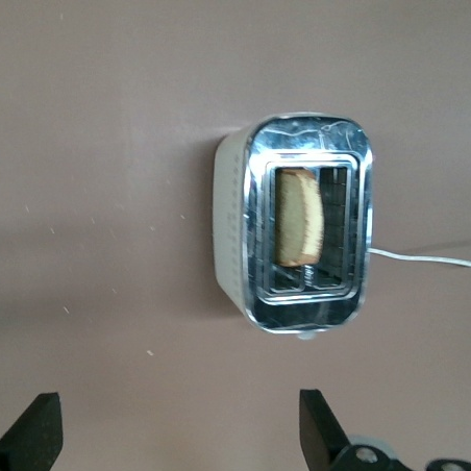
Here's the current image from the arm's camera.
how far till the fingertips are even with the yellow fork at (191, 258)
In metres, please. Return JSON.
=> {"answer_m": null}
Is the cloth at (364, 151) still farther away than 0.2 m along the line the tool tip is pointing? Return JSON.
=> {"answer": null}
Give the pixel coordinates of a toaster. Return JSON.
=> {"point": [231, 223]}
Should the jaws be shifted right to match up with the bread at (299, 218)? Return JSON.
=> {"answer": true}
